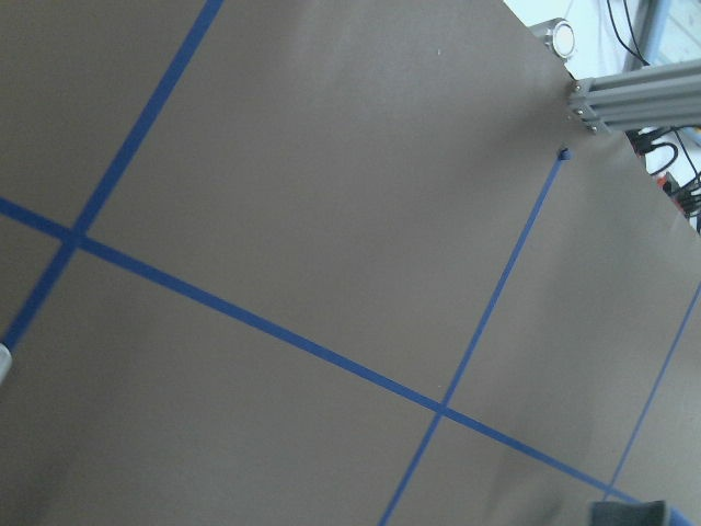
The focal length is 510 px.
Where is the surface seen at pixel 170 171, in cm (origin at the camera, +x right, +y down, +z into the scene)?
(-13.5, -7.1, 38.1)

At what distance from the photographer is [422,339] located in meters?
0.53

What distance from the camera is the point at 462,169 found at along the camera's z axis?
1.713 feet

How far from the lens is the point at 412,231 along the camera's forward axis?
0.50m

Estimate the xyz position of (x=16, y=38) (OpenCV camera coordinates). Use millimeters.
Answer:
(-214, -145, 324)

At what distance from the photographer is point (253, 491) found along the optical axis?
1.497ft

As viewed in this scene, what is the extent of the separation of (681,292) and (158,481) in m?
0.76

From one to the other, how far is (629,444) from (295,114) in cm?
69.8

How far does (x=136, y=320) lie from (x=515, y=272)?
404 mm

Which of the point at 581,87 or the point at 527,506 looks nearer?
the point at 581,87

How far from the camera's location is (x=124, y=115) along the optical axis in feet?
1.18

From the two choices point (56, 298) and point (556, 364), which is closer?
point (56, 298)

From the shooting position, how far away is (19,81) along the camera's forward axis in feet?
1.07

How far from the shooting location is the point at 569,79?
0.58 metres

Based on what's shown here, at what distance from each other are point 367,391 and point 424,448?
0.11 meters

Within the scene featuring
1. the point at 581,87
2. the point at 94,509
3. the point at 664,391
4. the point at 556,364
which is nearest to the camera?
the point at 94,509

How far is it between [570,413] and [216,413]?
1.573 feet

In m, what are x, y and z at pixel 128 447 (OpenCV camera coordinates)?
(-0.173, 0.141, 0.395)

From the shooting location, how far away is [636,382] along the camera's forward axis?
2.449 ft

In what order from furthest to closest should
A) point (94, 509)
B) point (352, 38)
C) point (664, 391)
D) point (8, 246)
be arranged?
point (664, 391) → point (352, 38) → point (94, 509) → point (8, 246)

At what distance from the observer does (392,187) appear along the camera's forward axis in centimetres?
48.3

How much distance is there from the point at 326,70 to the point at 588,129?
0.35m
